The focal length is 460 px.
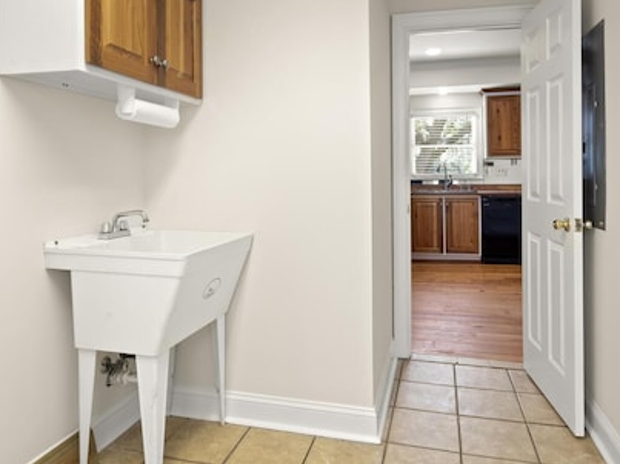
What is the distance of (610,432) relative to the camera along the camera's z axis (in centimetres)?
186

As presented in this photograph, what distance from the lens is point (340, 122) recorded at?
6.52 feet

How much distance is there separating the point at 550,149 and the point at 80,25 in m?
2.10

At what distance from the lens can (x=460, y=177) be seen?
21.5 feet

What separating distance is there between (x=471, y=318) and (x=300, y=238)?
224cm

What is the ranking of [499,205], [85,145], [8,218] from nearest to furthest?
[8,218] < [85,145] < [499,205]

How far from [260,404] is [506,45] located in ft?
15.2

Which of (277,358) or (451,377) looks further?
(451,377)

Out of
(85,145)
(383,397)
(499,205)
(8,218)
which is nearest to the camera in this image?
(8,218)

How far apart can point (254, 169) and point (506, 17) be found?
1.86 meters

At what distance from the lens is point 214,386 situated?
7.51 ft

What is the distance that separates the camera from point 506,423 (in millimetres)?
2175

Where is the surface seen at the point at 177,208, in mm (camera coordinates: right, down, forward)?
(-635, -120, 2249)

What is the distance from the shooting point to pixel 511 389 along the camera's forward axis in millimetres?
2506

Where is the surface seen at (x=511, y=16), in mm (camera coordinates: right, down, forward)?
(1234, -1321, 2634)

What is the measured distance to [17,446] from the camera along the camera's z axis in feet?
5.53

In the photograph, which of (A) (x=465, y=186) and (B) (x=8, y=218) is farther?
(A) (x=465, y=186)

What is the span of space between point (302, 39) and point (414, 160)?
503 cm

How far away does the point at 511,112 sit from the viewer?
6.03 meters

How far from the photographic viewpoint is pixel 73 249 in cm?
170

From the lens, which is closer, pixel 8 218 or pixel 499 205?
pixel 8 218

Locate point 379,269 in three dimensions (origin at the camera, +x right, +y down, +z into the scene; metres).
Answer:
(0.35, 0.18, 2.28)

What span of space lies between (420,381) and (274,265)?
119 centimetres
